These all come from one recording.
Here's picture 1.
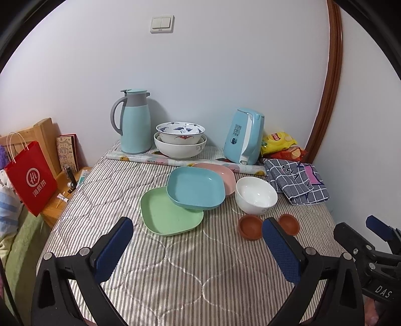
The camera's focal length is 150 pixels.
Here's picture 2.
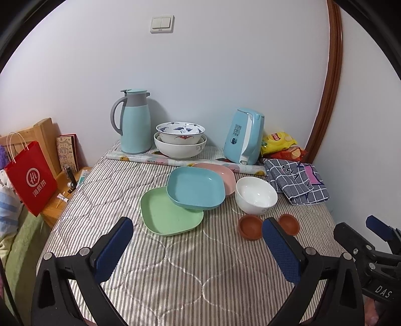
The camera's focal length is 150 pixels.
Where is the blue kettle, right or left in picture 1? left
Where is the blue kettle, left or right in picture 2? left
